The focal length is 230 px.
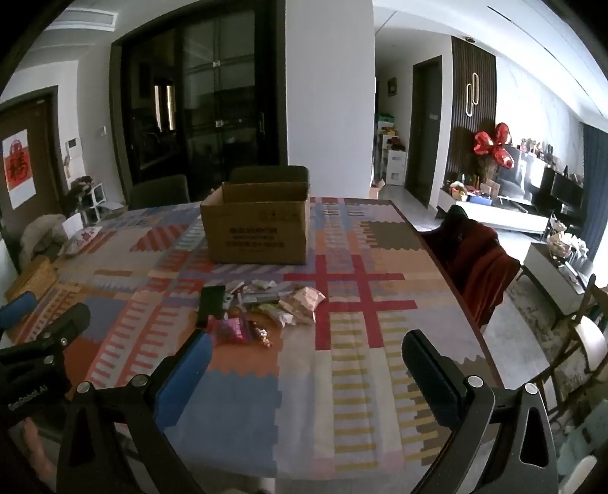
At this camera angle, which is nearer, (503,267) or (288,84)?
(503,267)

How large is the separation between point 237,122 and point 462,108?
7.594 ft

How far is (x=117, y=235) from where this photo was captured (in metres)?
0.71

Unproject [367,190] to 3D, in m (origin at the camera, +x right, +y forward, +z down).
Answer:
(0.452, 1.668, -0.539)

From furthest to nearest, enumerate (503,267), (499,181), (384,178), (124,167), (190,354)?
(384,178) > (499,181) > (124,167) > (503,267) > (190,354)

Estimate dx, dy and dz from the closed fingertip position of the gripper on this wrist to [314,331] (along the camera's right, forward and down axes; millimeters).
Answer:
(10, 251, 80)

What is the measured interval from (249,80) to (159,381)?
71.96 inches

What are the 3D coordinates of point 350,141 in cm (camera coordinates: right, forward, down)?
(29.8, 145.4, -83.3)

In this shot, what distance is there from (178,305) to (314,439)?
1.176ft

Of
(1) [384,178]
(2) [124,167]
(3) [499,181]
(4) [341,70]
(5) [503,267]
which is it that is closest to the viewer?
(5) [503,267]

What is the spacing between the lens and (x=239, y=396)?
0.915ft

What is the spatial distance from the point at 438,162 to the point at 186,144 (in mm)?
2688

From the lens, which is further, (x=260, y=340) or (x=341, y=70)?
(x=341, y=70)

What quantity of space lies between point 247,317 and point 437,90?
331.6 cm

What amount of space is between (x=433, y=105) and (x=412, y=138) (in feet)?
2.49

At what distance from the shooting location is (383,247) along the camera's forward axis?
1.943 feet

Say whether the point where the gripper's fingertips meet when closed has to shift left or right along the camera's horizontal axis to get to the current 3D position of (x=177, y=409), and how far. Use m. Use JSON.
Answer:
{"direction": "left", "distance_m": 0.051}

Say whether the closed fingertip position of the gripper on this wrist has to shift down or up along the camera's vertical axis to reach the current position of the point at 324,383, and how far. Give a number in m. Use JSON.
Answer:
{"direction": "down", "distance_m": 0.136}

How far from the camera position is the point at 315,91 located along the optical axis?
1250mm

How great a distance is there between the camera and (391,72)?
2.95m

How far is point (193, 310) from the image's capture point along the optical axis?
412 mm

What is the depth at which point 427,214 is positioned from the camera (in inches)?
104.13

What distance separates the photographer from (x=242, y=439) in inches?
8.93

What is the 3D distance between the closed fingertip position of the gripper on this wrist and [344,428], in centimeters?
21.4

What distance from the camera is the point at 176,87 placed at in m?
1.23

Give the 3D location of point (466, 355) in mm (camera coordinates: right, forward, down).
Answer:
(272, 312, 160)

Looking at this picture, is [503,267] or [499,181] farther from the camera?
[499,181]
